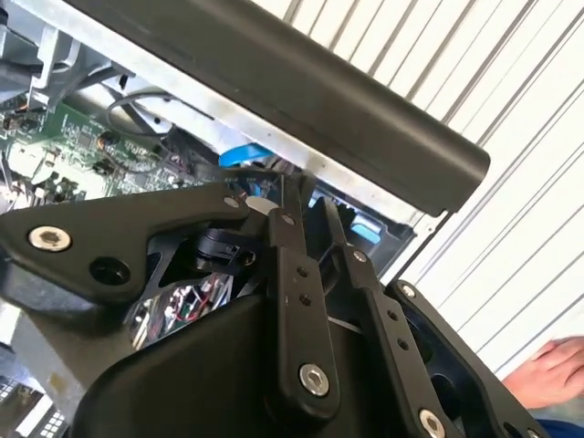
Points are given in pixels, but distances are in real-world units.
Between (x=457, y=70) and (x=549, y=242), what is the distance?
193 mm

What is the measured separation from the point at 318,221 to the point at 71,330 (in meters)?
0.097

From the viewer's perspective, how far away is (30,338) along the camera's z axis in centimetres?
6.6

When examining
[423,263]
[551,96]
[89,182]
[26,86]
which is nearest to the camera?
[26,86]

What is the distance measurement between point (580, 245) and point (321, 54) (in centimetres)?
34.6

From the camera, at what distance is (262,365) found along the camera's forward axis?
0.072 metres

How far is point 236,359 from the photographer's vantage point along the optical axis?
0.230 feet

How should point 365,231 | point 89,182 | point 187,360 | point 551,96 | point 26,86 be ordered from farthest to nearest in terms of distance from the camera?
point 89,182 > point 551,96 > point 26,86 > point 365,231 > point 187,360

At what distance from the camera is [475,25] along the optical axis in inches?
11.08

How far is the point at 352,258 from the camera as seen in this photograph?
4.69 inches

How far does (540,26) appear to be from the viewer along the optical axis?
0.910 feet

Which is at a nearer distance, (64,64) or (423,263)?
(64,64)

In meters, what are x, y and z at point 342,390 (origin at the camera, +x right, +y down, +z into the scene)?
(0.011, 0.035, 0.074)

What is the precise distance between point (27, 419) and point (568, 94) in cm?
59.6

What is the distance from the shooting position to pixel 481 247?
1.178 feet

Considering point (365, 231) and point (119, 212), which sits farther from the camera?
point (365, 231)

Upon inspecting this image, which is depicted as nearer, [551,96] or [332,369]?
[332,369]

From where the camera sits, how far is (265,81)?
6.08 inches

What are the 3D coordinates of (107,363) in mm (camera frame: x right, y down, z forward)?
(-33, 26, 65)

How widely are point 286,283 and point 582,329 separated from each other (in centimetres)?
58.3

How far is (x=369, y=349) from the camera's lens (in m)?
0.086

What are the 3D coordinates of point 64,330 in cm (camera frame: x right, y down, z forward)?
(-4.2, 2.1, 6.6)

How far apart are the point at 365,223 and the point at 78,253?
14.7 centimetres
